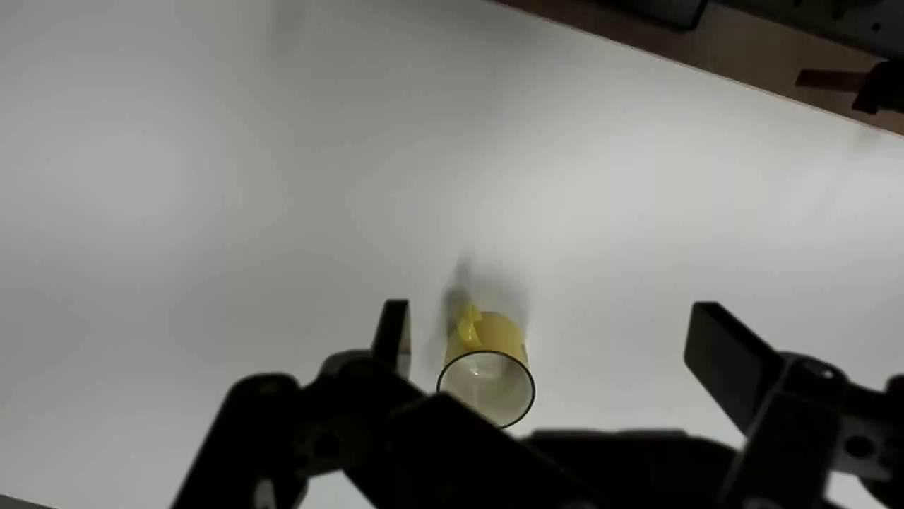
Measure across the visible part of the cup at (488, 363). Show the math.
True size ≈ 9.7 cm
Opposite edges: (448, 343), (534, 387)
Size in pixels = √((534 - 448)² + (387 - 343)²) = 97 px
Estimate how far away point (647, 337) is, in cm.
57.4
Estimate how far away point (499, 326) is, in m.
0.541
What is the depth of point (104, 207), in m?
0.550
